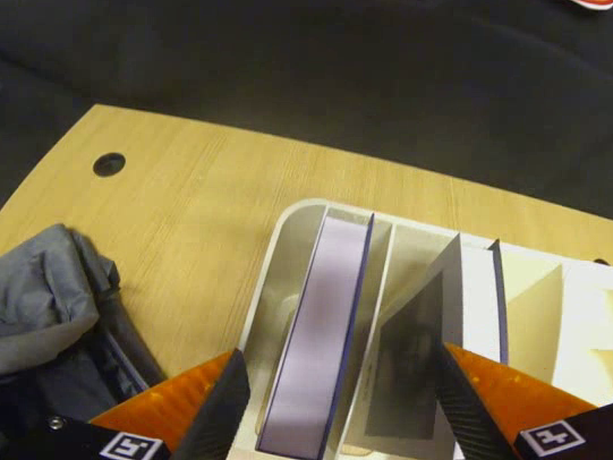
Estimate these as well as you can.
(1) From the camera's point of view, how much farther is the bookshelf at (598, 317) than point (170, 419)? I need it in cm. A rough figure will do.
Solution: about 15 centimetres
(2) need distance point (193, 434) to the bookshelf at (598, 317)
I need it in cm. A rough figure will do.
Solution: about 33 centimetres
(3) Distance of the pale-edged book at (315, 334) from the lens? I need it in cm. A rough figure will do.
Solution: about 17 centimetres
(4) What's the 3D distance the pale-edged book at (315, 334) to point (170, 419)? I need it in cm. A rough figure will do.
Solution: about 9 centimetres
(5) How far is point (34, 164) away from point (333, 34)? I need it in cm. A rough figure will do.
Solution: about 65 centimetres
